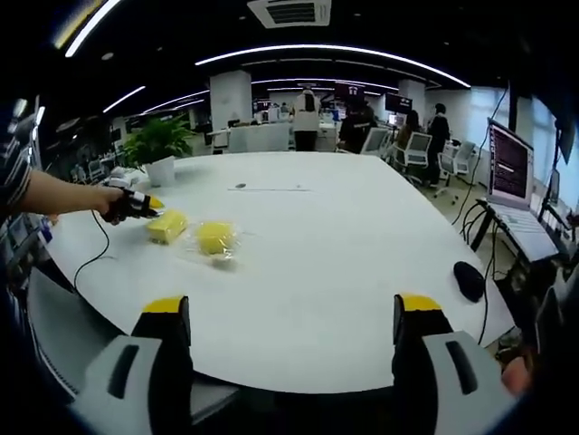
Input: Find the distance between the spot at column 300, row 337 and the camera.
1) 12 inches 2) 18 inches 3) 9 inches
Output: 3)
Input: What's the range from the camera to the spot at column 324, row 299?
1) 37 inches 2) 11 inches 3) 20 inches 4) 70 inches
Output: 2)
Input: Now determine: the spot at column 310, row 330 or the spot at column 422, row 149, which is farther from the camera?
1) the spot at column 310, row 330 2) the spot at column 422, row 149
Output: 2)
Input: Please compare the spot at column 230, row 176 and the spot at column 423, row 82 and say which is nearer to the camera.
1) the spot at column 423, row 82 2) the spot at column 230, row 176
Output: 2)
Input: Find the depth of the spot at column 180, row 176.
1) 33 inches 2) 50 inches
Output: 1)
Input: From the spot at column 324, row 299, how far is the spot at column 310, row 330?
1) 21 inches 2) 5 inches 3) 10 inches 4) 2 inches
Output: 4)
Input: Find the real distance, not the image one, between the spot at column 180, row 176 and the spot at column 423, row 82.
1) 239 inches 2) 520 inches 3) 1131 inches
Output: 1)
